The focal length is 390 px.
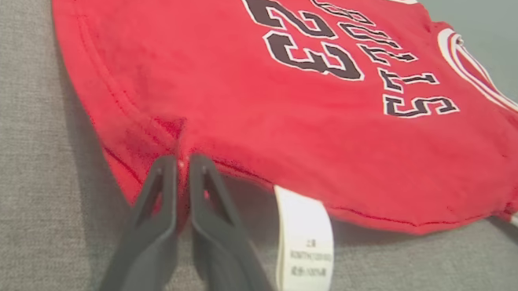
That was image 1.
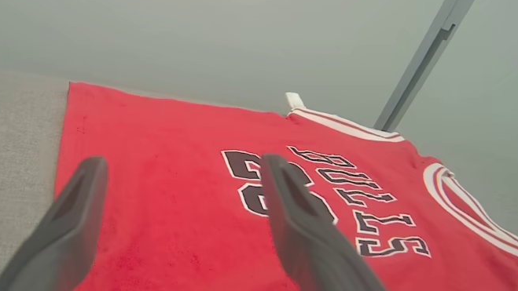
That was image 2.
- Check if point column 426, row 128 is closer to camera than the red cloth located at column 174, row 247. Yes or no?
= No
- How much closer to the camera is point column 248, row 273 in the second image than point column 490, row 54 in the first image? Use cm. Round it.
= 26
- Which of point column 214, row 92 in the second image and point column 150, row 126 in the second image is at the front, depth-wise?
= point column 150, row 126 in the second image
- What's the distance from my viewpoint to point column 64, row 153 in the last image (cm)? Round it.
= 28
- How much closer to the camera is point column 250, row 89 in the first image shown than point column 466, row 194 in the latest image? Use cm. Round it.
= 24
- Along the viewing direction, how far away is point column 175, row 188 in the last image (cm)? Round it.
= 29
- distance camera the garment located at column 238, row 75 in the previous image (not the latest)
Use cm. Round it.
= 22
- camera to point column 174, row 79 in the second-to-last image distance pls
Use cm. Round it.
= 19
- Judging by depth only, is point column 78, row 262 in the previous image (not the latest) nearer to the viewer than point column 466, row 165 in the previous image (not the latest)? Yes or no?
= Yes
